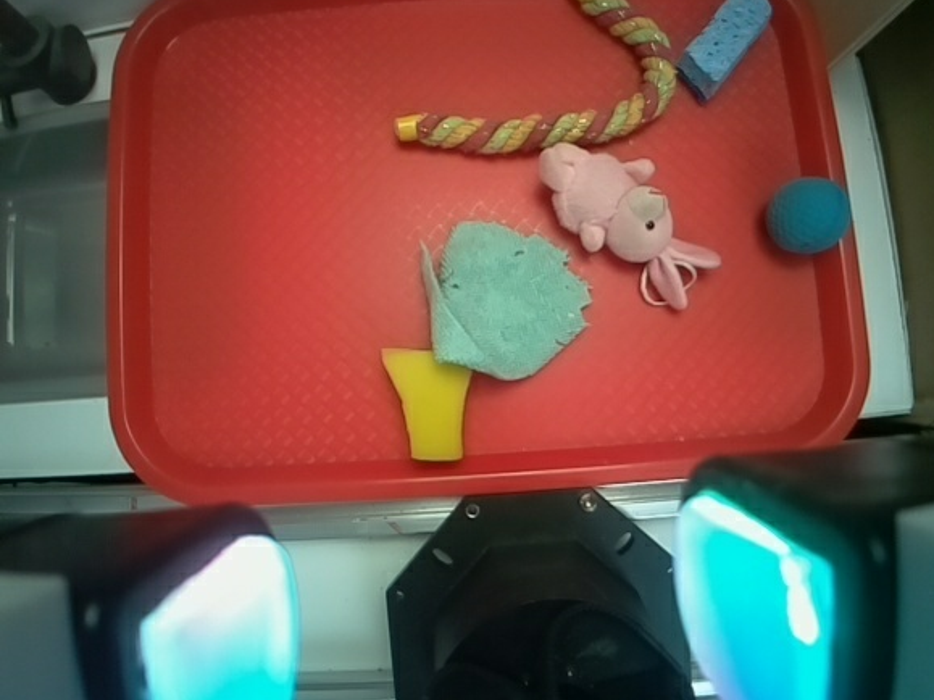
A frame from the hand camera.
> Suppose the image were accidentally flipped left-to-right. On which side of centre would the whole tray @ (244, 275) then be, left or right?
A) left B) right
B) right
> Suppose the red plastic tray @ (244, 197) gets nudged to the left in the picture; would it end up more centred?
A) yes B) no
B) no
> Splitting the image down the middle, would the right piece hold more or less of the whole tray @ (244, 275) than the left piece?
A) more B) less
B) less
